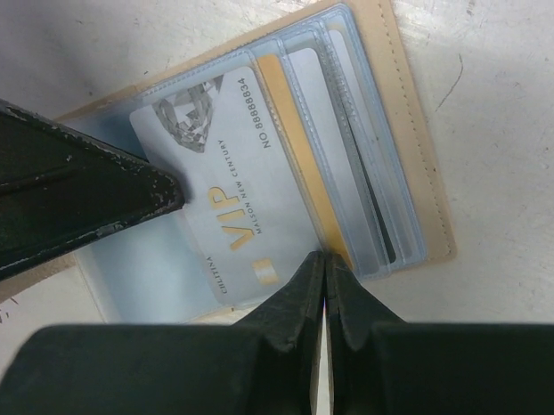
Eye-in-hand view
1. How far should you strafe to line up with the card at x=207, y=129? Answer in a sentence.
That's 44 mm to the left.
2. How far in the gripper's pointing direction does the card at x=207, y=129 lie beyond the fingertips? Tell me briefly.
Close to 37 mm.
